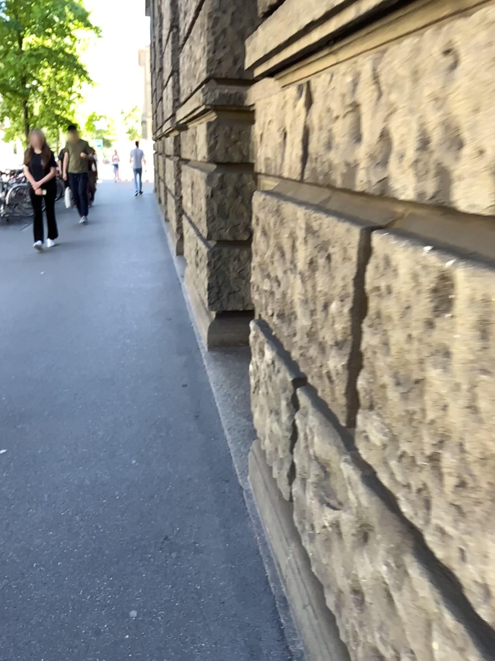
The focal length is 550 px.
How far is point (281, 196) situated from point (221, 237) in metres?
2.10

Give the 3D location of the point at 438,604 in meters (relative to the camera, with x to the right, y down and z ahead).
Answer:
(0.29, 0.42, 0.84)

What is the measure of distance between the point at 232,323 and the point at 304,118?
2641mm

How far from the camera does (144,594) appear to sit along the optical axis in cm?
182

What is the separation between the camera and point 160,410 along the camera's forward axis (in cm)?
313

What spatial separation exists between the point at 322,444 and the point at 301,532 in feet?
1.31

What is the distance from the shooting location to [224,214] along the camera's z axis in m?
3.80

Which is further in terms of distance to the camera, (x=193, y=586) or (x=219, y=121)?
(x=219, y=121)

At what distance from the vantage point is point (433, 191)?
2.64ft

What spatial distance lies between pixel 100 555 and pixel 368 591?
1201mm

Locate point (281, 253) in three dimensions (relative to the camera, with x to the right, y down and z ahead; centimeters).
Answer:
(10, -24, 173)

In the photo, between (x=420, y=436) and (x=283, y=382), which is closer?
(x=420, y=436)

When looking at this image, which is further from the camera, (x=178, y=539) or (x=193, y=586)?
(x=178, y=539)

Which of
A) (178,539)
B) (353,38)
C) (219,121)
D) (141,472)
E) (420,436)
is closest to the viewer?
(420,436)

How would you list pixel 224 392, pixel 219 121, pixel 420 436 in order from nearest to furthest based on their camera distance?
pixel 420 436
pixel 224 392
pixel 219 121

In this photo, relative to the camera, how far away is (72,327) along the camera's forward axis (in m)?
4.56

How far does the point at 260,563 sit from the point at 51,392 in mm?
1897

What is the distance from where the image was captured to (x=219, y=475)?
2504 millimetres

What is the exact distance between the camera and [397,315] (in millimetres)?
929

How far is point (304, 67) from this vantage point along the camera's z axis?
4.90 ft

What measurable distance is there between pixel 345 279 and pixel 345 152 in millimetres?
261

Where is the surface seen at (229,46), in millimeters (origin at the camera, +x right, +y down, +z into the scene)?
(-119, -1759, 3451)

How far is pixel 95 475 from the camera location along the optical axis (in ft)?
8.14
